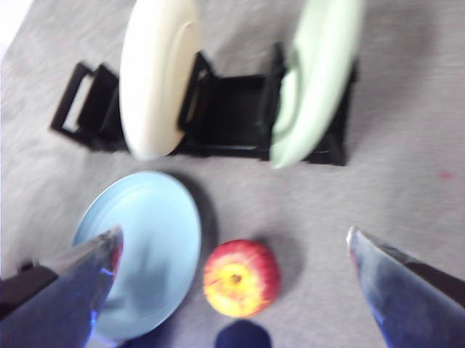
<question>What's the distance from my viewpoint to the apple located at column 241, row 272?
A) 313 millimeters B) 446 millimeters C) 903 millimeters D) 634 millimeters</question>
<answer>A</answer>
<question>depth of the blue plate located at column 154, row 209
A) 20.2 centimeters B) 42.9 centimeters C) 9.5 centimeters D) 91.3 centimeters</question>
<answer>B</answer>
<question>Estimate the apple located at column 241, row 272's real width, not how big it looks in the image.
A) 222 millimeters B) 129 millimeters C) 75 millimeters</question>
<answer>C</answer>
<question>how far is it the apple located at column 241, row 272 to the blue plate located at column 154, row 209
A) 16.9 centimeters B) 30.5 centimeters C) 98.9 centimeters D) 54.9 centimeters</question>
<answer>A</answer>
